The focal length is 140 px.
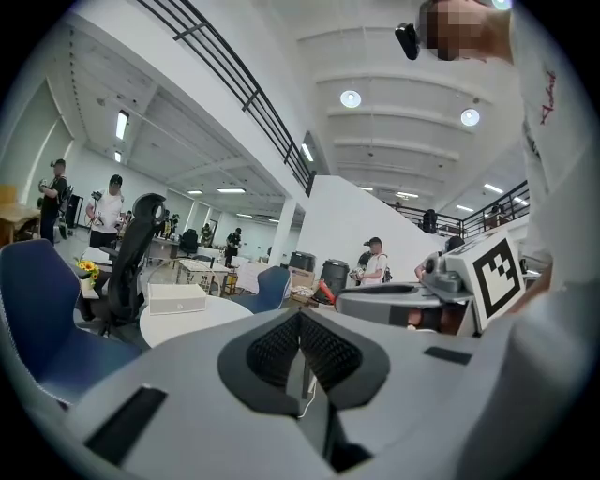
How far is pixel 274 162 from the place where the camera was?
8.264ft

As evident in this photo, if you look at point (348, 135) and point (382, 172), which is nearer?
point (348, 135)

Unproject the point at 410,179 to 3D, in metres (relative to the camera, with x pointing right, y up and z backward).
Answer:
(5.784, 3.139, -5.923)

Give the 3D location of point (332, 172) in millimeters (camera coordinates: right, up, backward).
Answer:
(1577, 3163, -6233)

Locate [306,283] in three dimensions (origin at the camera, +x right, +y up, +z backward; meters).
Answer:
(0.154, -0.953, -2.978)

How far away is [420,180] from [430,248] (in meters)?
5.097

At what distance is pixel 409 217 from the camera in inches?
205.52

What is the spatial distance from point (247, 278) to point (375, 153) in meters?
6.931

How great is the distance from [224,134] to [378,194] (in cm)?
841.6

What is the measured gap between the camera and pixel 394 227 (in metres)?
3.322

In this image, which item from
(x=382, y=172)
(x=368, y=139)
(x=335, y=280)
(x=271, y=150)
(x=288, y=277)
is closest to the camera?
(x=288, y=277)

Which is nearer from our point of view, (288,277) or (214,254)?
(288,277)

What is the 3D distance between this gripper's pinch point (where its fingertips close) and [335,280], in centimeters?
301.3

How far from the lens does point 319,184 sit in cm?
428.0

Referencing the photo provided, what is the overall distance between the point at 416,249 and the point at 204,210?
751.2 cm

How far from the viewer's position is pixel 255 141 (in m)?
1.962

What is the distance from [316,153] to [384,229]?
4.439 meters

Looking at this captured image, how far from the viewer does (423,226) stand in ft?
15.048

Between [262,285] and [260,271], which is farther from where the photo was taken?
[260,271]

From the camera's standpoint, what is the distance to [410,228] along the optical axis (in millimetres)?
3178

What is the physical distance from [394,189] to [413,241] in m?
5.310

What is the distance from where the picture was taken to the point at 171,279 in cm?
232.7

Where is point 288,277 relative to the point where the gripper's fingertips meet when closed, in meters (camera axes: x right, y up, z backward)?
(-0.119, -0.345, -1.326)

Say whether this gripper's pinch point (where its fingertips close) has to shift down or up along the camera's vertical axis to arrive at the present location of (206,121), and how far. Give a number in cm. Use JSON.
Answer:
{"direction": "up", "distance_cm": 158.5}

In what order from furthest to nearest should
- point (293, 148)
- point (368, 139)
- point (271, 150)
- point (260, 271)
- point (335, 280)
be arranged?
1. point (368, 139)
2. point (293, 148)
3. point (335, 280)
4. point (271, 150)
5. point (260, 271)

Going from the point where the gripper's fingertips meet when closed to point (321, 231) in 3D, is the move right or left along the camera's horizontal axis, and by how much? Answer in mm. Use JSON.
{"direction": "right", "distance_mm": 618}

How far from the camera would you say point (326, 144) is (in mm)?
4897
